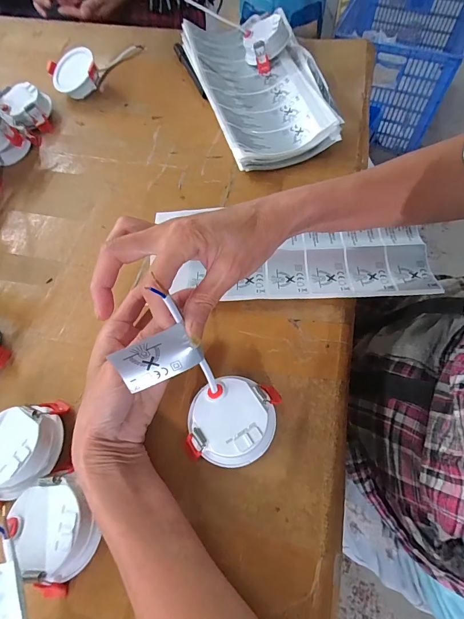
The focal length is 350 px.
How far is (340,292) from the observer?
348 mm

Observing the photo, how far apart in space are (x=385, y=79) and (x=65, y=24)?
4.053 ft

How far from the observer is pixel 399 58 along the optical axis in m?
1.293

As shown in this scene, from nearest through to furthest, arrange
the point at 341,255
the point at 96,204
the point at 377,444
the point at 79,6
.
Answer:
the point at 377,444 → the point at 341,255 → the point at 96,204 → the point at 79,6

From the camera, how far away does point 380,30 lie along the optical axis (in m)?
1.837

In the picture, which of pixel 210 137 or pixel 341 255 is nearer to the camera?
pixel 341 255

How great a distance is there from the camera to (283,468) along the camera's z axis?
0.284m

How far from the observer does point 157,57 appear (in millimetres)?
579

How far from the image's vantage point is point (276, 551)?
0.259 meters

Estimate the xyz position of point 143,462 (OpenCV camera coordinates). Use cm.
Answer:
(-6.7, 11.6, 26.4)

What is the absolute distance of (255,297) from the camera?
1.139 feet

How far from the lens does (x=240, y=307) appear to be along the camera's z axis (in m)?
0.354

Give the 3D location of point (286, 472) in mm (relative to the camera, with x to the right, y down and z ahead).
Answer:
(44, 132, 283)

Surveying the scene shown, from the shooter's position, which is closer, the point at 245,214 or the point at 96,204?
the point at 245,214

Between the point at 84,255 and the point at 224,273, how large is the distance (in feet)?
0.739

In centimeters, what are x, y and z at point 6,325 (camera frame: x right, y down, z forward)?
(-23.3, 1.6, 36.0)

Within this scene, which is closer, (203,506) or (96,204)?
(203,506)

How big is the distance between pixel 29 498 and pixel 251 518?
0.547ft

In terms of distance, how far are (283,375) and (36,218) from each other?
1.135 ft

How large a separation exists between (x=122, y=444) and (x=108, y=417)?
0.027 metres

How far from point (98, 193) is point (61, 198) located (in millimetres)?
46

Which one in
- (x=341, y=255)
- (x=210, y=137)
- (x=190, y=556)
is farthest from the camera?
(x=210, y=137)

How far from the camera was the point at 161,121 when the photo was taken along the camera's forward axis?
50.1 centimetres
